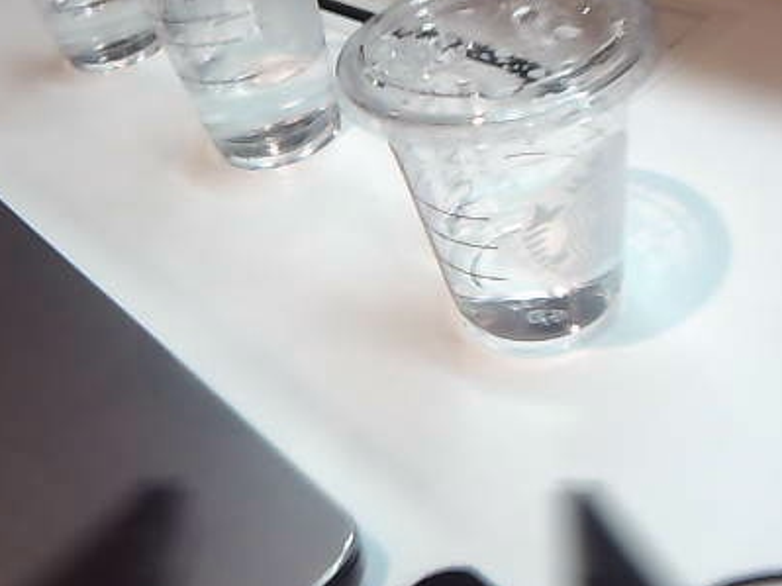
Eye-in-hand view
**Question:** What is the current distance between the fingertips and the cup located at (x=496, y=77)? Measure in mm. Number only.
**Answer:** 168

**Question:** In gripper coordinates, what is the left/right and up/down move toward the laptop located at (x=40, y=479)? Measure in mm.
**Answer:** left 122; down 142

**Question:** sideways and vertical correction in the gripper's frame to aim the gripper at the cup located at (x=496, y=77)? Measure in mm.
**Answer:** right 15; down 28

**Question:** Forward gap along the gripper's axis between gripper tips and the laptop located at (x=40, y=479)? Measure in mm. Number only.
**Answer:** 119

